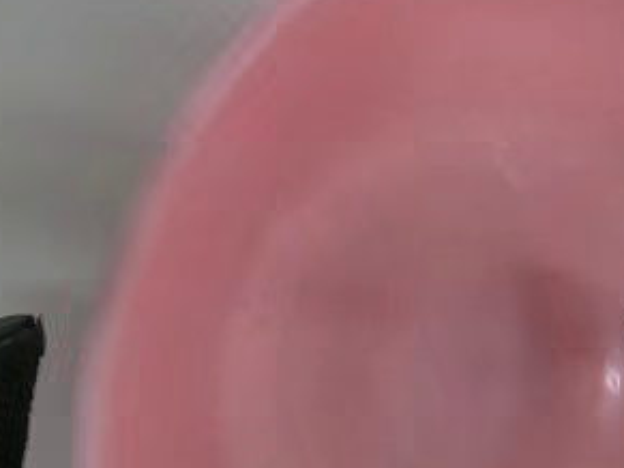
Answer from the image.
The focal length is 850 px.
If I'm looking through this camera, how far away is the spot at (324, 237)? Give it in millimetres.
127mm.
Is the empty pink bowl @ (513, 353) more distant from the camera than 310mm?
Nope.
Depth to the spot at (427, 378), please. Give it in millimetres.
135mm.
